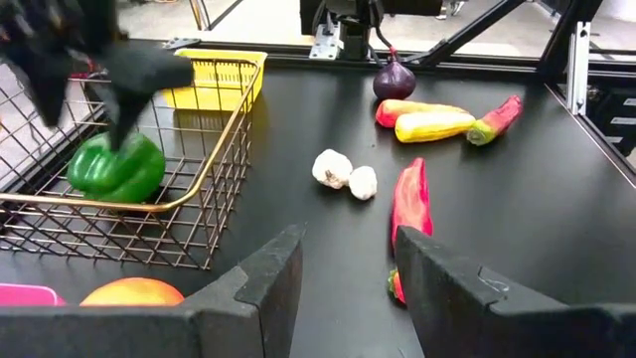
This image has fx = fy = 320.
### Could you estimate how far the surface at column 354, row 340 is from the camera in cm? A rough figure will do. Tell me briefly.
Looks like 26 centimetres.

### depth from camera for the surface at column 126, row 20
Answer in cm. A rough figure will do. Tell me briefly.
Estimated at 313 centimetres.

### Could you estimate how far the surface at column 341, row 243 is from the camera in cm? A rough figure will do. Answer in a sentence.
It's 33 centimetres away.

